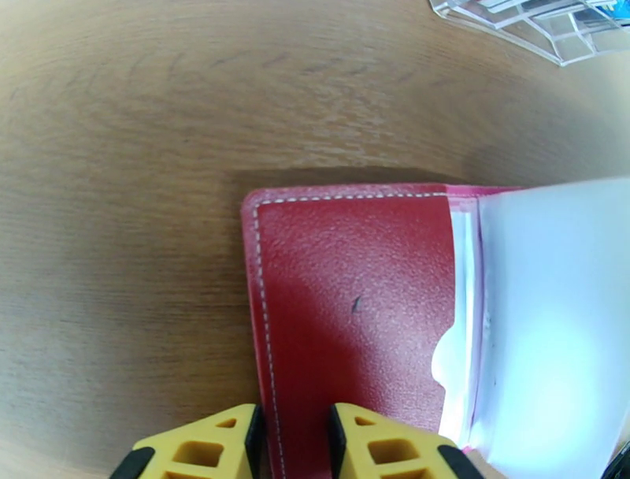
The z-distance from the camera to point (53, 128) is 8cm.
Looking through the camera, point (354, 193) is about 9cm away.
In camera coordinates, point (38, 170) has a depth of 8cm.
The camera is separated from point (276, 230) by 8cm.
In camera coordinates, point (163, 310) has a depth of 9cm.
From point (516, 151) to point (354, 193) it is 8cm.
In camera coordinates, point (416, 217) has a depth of 9cm.
